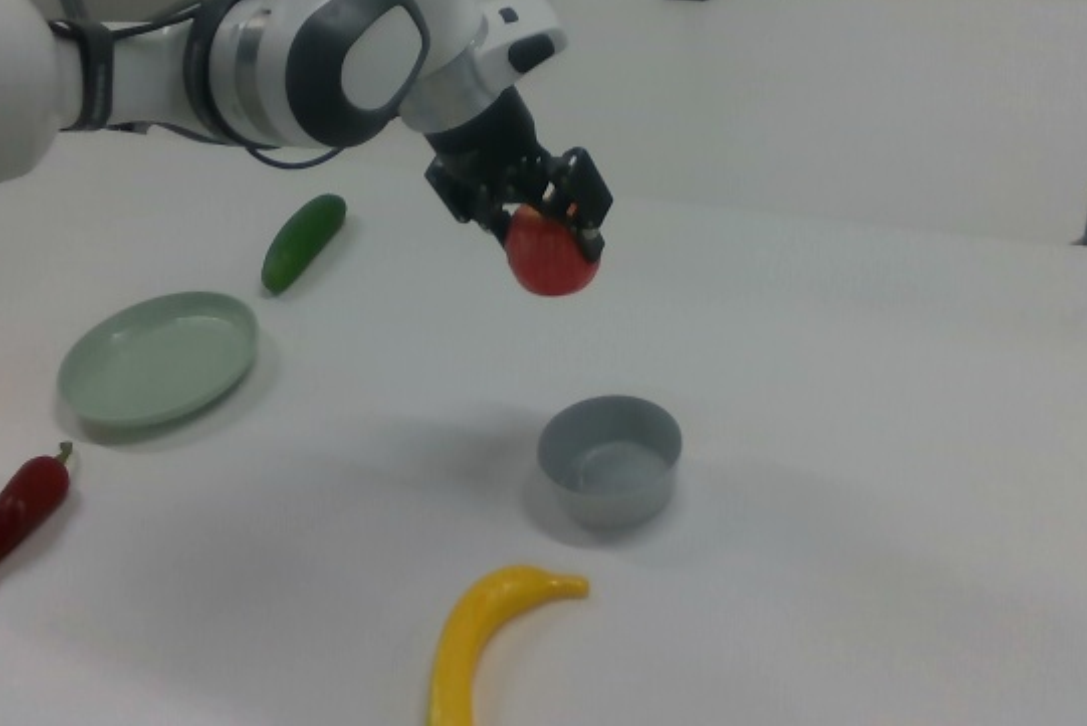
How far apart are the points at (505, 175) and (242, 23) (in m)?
0.240
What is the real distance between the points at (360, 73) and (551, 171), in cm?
20.5
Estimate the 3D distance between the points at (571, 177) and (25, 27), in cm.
40.3
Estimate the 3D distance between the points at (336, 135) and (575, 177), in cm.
20.2
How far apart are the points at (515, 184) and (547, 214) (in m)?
0.034
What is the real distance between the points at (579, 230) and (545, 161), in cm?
6.2
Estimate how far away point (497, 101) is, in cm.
84.9
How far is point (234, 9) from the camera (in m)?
0.754
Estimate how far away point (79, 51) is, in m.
0.708
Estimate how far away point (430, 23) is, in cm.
78.2
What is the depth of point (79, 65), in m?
0.708
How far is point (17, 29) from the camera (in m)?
0.562
